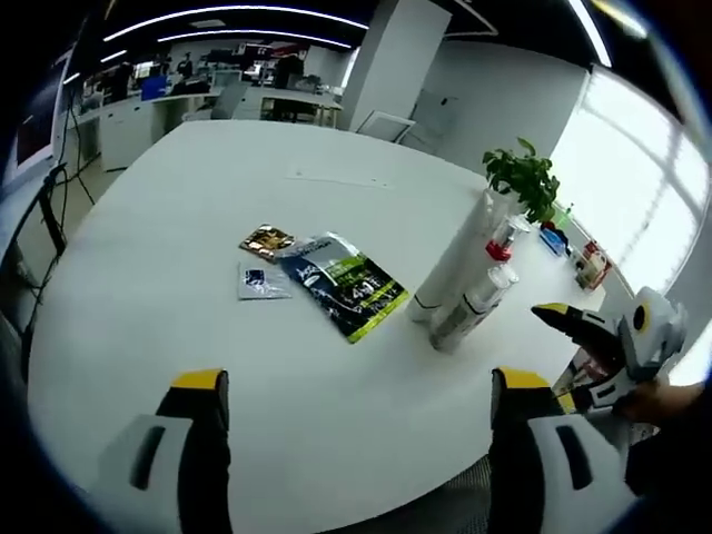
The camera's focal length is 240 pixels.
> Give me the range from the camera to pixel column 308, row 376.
204 millimeters
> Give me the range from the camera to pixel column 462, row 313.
229 millimeters
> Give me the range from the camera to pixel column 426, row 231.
481 millimeters
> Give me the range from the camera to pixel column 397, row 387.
221 millimeters
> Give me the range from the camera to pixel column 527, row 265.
571 millimeters
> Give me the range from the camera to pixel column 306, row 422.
171 millimeters
